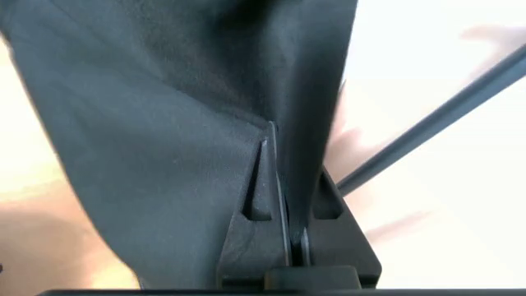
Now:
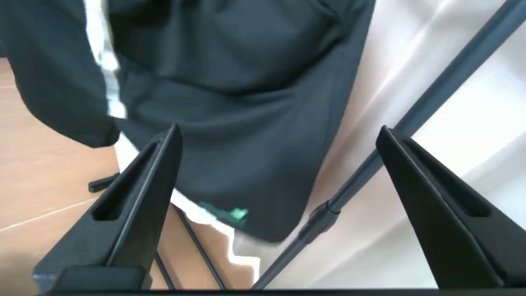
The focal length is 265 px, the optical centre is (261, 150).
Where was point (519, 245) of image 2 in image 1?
on the gripper
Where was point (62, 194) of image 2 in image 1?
[29, 143]
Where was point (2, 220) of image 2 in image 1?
out of view
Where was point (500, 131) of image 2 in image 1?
[500, 146]
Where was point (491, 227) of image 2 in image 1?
on the gripper
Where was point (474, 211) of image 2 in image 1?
on the gripper
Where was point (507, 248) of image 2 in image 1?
on the gripper
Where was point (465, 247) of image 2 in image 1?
on the gripper
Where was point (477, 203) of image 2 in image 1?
on the gripper
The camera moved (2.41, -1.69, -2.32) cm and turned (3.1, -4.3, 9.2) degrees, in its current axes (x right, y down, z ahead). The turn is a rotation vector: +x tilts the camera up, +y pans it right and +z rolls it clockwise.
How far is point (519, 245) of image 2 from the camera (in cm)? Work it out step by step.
In image 1: it moves with the camera, so can't triangulate
Estimated depth ~ 7.9 cm
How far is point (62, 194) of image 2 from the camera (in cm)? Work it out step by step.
In image 1: (29, 143)
Lens distortion: too large to triangulate
Estimated depth ~ 109.5 cm
